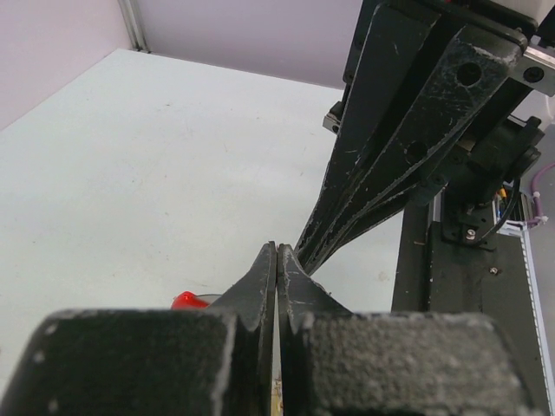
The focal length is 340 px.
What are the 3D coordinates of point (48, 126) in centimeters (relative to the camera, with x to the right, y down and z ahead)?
(-42.0, -15.2, 60.9)

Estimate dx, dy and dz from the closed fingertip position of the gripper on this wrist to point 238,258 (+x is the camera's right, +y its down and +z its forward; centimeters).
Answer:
(-5.3, 4.5, 29.3)

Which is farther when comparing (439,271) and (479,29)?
(439,271)

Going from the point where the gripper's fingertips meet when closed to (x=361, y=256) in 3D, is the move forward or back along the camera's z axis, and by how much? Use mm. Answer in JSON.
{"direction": "forward", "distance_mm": 298}

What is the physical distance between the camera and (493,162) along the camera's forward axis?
16.05 inches

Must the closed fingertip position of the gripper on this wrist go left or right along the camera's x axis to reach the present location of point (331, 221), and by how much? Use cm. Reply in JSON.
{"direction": "right", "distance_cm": 2.6}

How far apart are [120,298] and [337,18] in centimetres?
64.2

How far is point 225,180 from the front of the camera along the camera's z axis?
533 millimetres

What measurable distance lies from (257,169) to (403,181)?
0.395 meters

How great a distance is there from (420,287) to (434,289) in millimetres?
19

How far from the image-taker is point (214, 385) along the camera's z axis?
0.033 meters

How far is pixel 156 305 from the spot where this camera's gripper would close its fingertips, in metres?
0.303

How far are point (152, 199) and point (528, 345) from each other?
0.512m

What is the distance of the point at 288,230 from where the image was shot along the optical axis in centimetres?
47.3

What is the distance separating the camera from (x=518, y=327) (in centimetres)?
38.4

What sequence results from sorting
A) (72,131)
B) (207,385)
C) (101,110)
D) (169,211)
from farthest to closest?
(101,110)
(72,131)
(169,211)
(207,385)

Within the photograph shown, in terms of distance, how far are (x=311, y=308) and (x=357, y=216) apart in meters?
0.089

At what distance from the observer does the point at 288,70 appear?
79.1 cm

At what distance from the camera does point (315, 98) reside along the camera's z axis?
0.687 meters

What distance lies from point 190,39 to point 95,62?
0.221m

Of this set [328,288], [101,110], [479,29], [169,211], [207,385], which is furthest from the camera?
[101,110]

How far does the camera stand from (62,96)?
2.205ft

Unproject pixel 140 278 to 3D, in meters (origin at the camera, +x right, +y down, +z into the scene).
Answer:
(-0.174, 0.085, 0.421)

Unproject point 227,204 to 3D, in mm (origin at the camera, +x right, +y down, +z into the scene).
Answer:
(-78, -8, 501)

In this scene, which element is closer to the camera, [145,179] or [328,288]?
[328,288]

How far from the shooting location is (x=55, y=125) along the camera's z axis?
61.3 centimetres

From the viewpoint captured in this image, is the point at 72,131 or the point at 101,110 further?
the point at 101,110
